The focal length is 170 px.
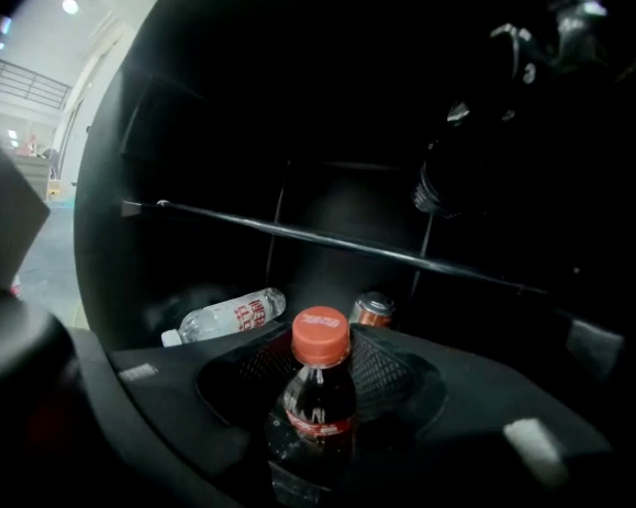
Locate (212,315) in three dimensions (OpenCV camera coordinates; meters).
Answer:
(-0.153, 0.091, 0.216)

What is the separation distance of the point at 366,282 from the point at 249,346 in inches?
9.26

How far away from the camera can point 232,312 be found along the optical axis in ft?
0.785

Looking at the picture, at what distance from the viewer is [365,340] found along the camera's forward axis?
0.082m

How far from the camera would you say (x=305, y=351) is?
0.083 metres

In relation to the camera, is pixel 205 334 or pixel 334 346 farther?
pixel 205 334

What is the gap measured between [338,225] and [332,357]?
0.226m

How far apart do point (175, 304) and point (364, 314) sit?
26.7 cm

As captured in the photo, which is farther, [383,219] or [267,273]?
[267,273]

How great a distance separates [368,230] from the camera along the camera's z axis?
26.2 cm

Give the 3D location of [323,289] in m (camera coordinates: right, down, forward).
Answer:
(0.010, 0.066, 0.310)

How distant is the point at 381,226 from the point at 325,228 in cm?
9.6

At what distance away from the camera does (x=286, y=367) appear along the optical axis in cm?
9.1

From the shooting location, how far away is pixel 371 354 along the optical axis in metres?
0.076

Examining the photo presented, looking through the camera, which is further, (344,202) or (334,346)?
(344,202)

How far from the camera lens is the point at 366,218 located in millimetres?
262

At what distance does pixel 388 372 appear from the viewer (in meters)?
0.065

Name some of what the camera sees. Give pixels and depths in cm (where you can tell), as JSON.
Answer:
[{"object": "soda bottle", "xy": [316, 408]}, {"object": "can", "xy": [374, 311], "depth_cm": 22.7}]
